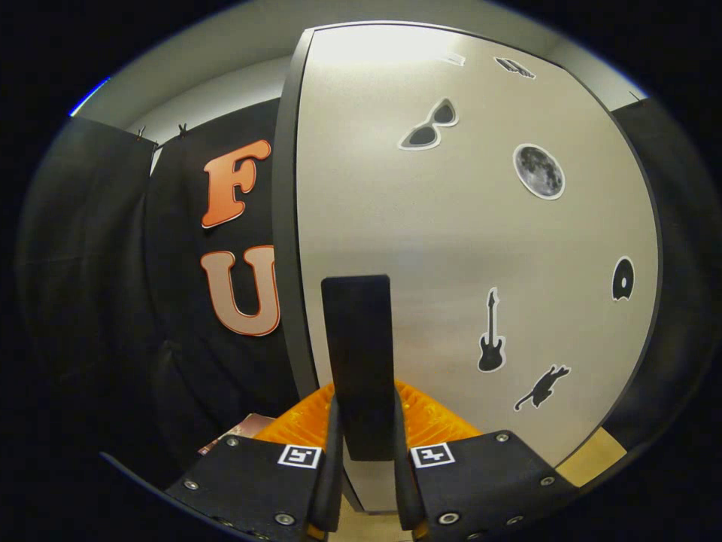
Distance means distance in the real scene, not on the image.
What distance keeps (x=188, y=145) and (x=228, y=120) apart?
203mm

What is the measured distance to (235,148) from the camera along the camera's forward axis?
2.111 feet

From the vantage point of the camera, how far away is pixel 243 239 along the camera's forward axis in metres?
0.649

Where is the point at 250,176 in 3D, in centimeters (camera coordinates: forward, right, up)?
(62.9, -32.9, 32.2)

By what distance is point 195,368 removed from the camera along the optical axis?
26.08 inches

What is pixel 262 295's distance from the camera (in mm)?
641

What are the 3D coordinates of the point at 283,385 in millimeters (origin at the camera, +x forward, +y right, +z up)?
(628, -231, -384)

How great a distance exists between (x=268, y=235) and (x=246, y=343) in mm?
376

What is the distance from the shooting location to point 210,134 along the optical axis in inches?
26.04

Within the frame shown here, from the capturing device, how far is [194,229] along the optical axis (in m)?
0.677

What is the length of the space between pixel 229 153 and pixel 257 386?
2.807ft

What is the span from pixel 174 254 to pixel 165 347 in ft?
1.279

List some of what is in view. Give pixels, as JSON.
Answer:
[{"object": "vinyl record", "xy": [623, 280]}, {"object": "shoe cabinet door", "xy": [468, 249]}, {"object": "moon", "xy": [538, 172]}, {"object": "cat", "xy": [541, 388]}, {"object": "electric guitar", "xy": [491, 335]}]

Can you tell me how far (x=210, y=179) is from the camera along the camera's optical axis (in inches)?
25.71

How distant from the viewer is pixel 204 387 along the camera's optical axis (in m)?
0.638
